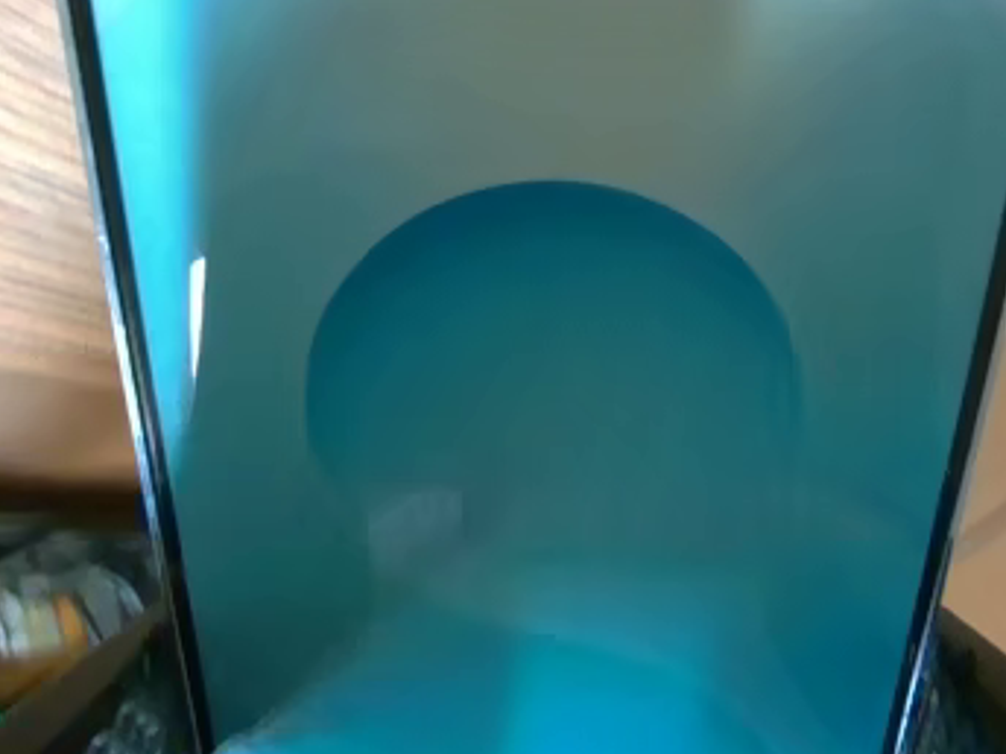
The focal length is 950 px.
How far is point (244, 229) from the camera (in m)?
0.07
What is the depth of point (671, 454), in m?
0.08
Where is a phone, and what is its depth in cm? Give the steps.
Pixel: (565, 74)
Endpoints: (118, 315), (1001, 322)
Span in pixels = √((1001 − 118)² + (322 − 315)²) = 883 px
True span ≈ 7.0 cm
Depth = focal length × true span ÷ span in pixels = 950 × 7.0 ÷ 883 = 7.5 cm
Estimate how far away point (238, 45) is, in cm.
6.8
